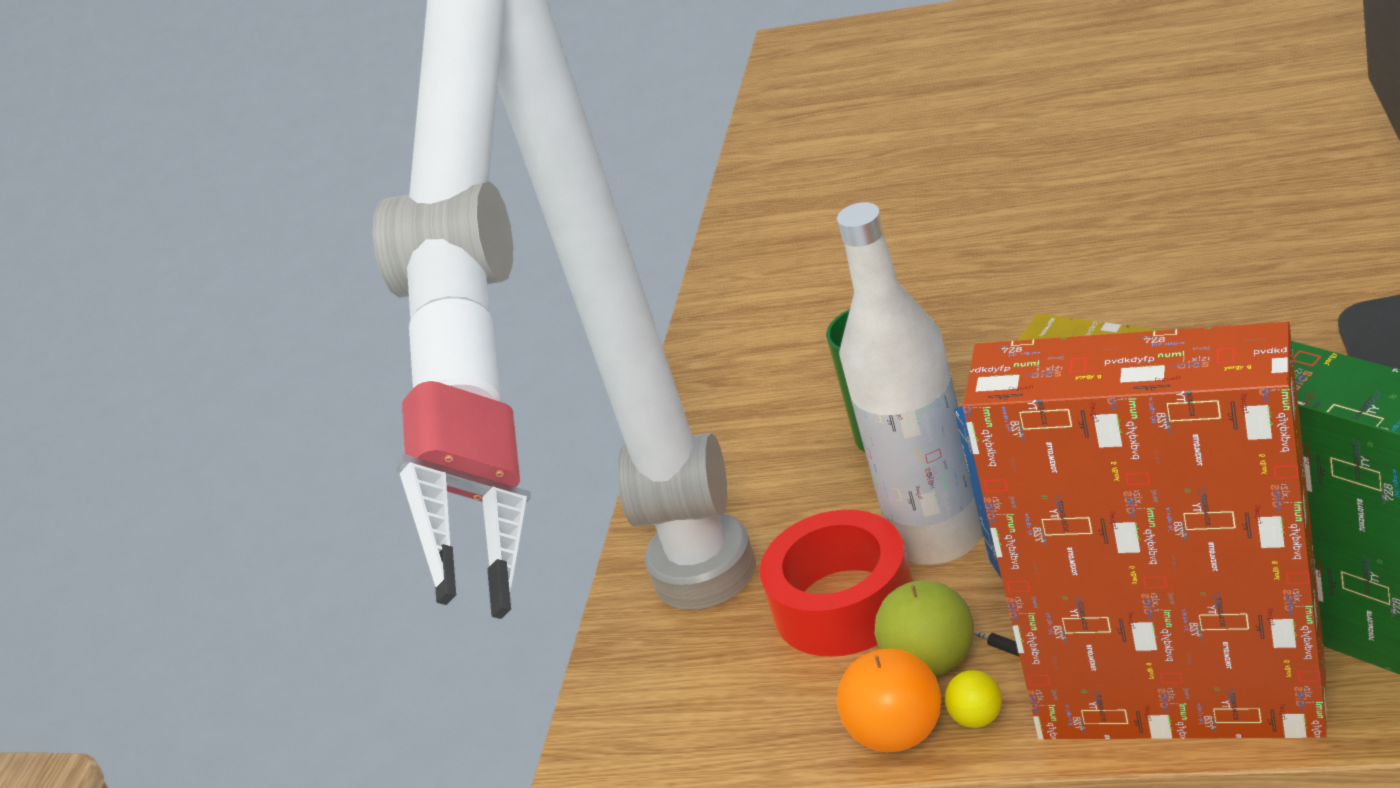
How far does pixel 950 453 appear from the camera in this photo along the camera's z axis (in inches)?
60.02

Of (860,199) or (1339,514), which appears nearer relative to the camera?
(1339,514)

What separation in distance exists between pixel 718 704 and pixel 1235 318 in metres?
0.57

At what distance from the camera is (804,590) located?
1.59 m

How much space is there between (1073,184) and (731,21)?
262.6 centimetres

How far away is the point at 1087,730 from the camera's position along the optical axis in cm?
139.4

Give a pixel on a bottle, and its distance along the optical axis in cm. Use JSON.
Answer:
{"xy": [904, 402], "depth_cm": 148.4}

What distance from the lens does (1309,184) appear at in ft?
6.06

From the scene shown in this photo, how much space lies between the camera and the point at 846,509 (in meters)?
1.66

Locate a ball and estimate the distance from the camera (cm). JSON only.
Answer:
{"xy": [973, 699], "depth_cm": 140.9}

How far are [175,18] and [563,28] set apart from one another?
4.078ft

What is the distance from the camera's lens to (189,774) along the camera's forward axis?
2.99 metres

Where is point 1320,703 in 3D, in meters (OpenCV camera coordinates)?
(0.404, 0.201, 1.329)

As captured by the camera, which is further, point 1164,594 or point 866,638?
point 866,638

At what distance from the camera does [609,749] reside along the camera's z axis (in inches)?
59.40

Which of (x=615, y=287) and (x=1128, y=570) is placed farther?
(x=615, y=287)

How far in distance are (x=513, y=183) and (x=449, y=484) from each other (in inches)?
119.02

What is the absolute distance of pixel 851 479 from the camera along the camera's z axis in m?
1.68

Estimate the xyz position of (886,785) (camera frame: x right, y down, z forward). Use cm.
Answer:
(12.9, 27.1, 141.3)
